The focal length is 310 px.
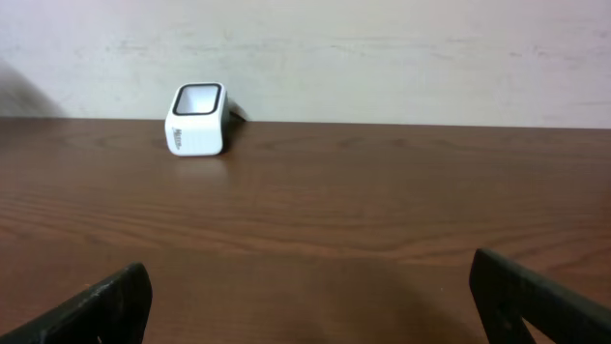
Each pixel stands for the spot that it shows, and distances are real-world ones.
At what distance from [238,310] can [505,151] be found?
46.3cm

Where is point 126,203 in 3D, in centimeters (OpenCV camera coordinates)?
(-23.0, 4.0, 39.8)

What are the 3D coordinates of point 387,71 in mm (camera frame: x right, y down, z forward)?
(140, -173, 537)

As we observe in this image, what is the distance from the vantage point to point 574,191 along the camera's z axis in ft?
1.315

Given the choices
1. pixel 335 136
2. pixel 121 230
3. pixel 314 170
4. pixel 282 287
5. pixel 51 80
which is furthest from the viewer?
pixel 51 80

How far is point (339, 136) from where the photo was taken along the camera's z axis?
1.803ft

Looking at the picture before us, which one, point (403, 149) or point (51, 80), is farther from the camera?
point (51, 80)

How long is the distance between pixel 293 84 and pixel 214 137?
0.591 feet

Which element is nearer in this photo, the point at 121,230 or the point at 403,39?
the point at 121,230

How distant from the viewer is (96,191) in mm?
422

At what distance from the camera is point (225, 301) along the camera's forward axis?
0.275 metres

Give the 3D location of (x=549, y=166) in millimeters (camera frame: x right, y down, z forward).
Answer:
(354, -8, 454)

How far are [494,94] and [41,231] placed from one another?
692mm

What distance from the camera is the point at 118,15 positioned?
527mm

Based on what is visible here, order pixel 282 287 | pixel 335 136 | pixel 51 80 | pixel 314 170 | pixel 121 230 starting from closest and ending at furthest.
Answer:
1. pixel 282 287
2. pixel 121 230
3. pixel 314 170
4. pixel 335 136
5. pixel 51 80

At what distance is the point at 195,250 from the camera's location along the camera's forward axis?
1.074 feet

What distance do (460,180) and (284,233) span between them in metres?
0.254

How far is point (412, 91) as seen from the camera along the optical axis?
554mm

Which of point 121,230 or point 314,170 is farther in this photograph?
point 314,170

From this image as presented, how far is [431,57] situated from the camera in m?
0.519

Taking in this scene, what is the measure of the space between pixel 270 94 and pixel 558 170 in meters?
0.468

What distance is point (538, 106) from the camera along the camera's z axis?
1.800 feet

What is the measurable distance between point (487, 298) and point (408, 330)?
0.636 ft
